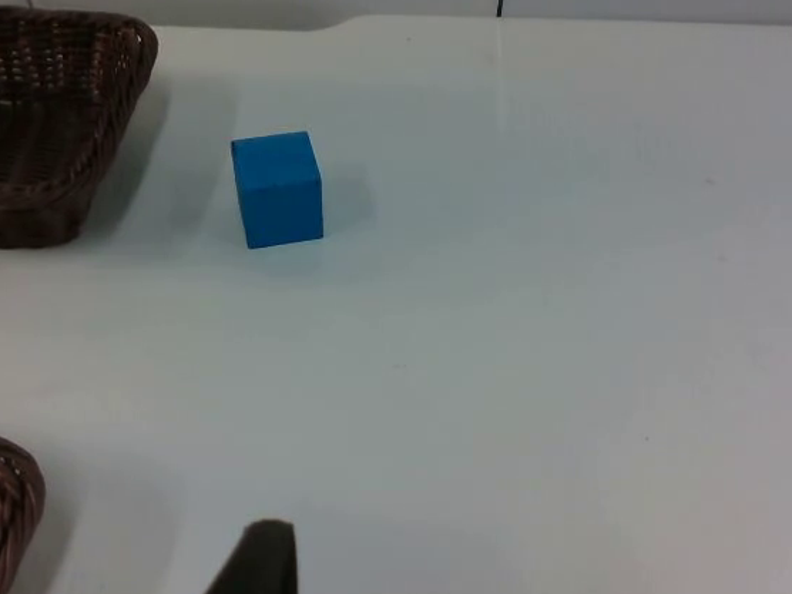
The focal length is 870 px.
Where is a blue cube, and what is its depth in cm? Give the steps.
Pixel: (277, 175)
Edge pixels: (272, 136), (287, 242)
Size in the image = √((287 - 272)² + (242 - 136)²) = 107 px
Physical size ≈ 6.5 cm
Distance from the camera = focal length · physical size / size in the image = 870 · 6.5 / 107 = 52.9 cm
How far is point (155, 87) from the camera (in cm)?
66.1
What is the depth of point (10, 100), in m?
0.62
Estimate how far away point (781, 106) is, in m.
0.64
